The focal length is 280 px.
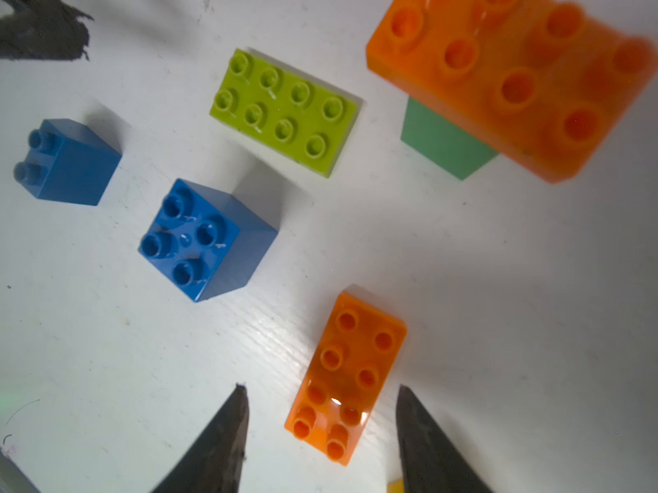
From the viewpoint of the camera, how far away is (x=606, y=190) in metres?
0.112

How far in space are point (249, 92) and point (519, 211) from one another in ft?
0.419

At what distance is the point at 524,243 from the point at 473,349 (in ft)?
0.151

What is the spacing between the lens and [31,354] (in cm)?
15.6

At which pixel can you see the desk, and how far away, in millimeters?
(520, 342), 118 millimeters

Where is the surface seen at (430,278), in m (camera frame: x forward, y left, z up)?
(0.122, -0.044, -0.013)

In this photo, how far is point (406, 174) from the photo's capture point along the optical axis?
0.401ft

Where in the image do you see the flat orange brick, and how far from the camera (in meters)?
(346, 378), 0.118 meters

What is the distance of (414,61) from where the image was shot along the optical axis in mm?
74

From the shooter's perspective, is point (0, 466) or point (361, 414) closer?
point (361, 414)

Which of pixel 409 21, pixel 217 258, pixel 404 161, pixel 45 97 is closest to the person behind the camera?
pixel 409 21

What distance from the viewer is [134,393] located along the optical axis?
145mm

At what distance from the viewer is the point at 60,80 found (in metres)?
0.148

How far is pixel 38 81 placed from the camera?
150 millimetres

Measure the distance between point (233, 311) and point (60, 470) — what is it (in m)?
0.145

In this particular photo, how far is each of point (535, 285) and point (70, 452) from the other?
256 mm

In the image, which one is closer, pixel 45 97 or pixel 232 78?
pixel 232 78

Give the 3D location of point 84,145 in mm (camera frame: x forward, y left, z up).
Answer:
(129, 119, 46)

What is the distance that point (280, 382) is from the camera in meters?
0.133
